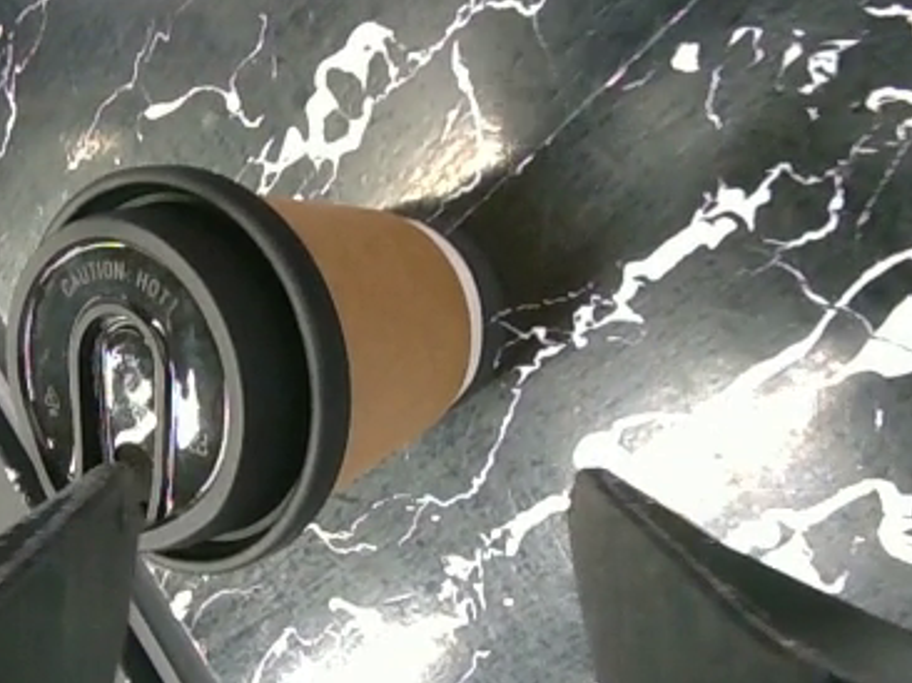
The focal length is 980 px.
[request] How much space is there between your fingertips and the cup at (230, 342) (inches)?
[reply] Approximately 1.8 inches.
